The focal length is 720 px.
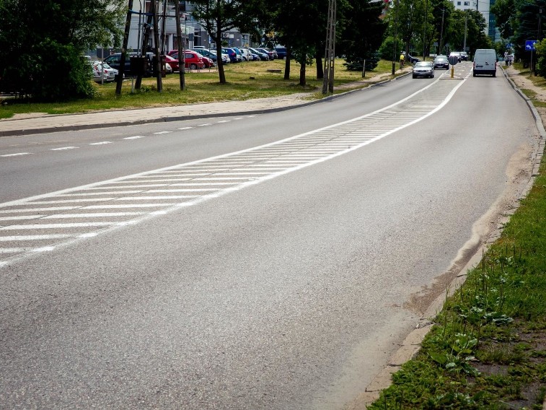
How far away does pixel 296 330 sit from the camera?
5.38 m

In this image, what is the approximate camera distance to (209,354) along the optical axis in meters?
4.87

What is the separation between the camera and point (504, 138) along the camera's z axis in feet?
66.1

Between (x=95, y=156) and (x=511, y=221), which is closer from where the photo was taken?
(x=511, y=221)

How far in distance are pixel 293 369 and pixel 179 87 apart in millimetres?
39199

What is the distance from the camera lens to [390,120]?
26823 mm

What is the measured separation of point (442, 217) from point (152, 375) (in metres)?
6.03

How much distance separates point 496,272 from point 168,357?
124 inches

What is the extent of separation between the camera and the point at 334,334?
5.37 m

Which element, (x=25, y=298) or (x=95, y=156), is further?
(x=95, y=156)

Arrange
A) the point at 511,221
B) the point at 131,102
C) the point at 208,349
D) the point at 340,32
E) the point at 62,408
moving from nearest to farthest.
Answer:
1. the point at 62,408
2. the point at 208,349
3. the point at 511,221
4. the point at 131,102
5. the point at 340,32

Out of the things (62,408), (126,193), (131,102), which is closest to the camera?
(62,408)

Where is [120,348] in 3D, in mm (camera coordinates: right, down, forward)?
(-1052, 985, 4939)

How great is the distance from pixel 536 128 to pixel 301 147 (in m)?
9.73

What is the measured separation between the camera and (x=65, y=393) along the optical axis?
168 inches

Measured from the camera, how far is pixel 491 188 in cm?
1198

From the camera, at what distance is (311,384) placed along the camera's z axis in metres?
4.51

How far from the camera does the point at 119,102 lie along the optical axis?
1219 inches

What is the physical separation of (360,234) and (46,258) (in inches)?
141

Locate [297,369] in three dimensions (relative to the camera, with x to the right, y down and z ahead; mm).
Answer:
(161, 1080, 4714)

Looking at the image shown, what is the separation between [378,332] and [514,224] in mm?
3646

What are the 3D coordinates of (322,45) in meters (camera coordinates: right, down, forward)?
(3.63, -11.60, 52.25)

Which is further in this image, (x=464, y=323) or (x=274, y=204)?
(x=274, y=204)
